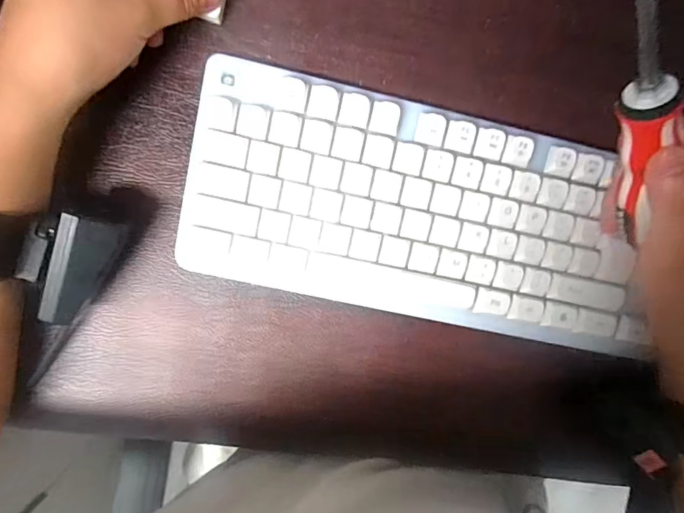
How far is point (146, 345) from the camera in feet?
1.006

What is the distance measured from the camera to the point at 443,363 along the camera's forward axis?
1.063 ft

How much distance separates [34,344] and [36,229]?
0.094m

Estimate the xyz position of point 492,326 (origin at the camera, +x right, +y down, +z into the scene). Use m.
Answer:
(0.100, 0.046, 0.310)

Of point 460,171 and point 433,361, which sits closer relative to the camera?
point 460,171

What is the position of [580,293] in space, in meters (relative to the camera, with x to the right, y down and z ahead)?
(0.152, 0.024, 0.299)

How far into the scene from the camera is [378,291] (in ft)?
1.002

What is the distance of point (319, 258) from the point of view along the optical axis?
29.6 centimetres

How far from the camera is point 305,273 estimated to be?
11.67 inches

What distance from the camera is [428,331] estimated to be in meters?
0.318

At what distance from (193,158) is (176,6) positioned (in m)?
0.079

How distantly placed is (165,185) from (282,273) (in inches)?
3.56

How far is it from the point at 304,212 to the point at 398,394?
142 mm

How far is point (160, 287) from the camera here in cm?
30.7

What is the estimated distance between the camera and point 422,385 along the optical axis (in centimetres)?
32.6

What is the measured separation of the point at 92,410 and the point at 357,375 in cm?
17.4

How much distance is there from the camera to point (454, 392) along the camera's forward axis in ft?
1.073

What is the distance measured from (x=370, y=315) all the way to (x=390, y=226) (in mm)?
61

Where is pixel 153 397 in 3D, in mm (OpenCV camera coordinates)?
(-122, 93, 309)
